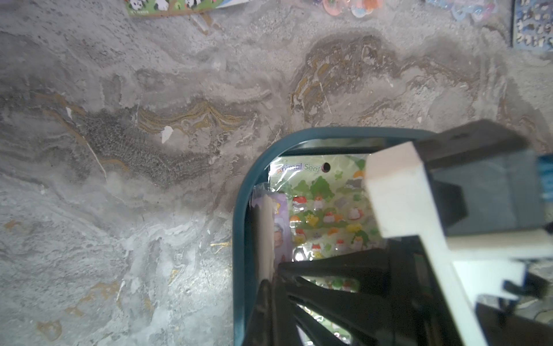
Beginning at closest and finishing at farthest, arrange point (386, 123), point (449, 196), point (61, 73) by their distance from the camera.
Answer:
point (449, 196) → point (61, 73) → point (386, 123)

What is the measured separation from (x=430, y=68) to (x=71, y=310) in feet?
1.197

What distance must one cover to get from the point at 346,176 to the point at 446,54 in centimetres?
16.8

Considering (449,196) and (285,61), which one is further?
(285,61)

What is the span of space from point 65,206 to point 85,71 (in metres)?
0.089

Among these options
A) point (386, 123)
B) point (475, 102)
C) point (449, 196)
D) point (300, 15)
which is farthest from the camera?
point (475, 102)

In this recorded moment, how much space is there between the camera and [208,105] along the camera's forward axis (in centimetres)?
15.1

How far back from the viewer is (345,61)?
17.3cm

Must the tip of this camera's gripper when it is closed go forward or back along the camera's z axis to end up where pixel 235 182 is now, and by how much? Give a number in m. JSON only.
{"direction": "forward", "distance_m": 0.065}

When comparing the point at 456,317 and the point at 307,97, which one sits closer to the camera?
the point at 456,317

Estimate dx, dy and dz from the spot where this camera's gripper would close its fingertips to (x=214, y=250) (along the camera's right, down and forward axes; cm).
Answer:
(-4.7, 0.6, 6.5)

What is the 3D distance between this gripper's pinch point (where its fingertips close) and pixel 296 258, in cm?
6.9

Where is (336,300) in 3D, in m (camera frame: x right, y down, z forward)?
(0.041, 0.073, 0.123)

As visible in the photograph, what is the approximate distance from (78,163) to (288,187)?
15.1 cm

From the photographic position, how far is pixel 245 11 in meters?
0.152

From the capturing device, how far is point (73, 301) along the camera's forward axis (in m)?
0.141

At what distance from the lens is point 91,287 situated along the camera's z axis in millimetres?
143

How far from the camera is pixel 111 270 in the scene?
5.71 inches

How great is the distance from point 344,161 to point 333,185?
0.021m

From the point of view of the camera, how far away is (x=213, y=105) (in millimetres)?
152

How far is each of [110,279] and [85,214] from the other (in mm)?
49

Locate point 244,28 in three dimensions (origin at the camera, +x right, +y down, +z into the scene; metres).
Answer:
(-0.021, -0.109, 0.152)

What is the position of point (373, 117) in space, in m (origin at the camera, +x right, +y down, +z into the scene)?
(0.097, -0.053, 0.184)

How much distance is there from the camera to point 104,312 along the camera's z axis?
14.6 centimetres

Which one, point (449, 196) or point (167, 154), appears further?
point (167, 154)

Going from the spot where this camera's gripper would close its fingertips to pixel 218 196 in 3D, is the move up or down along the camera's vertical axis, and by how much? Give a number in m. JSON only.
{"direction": "up", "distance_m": 0.036}

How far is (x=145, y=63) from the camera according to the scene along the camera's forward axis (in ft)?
0.458
